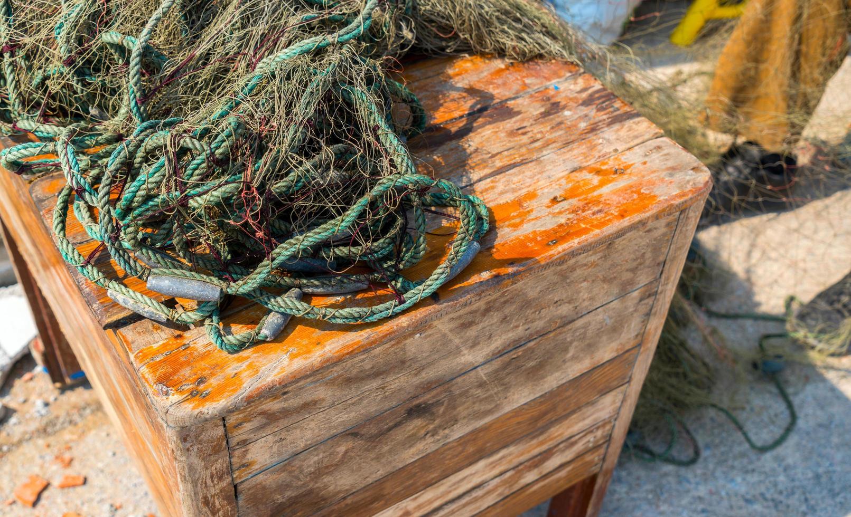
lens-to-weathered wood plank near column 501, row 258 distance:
92.2 centimetres
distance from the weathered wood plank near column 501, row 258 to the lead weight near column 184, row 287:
26.4 centimetres
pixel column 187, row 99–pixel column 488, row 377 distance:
37.1 centimetres
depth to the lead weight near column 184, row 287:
84.2 centimetres
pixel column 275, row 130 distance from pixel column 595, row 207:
29.3 centimetres
